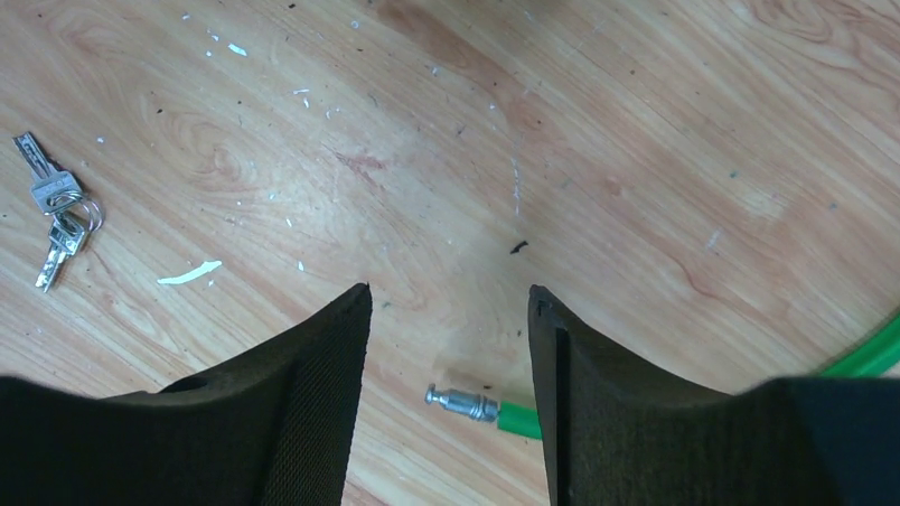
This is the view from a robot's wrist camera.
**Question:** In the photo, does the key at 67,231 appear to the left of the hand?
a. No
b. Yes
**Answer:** b

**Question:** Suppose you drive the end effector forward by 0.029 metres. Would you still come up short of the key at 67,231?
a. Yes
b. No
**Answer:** a

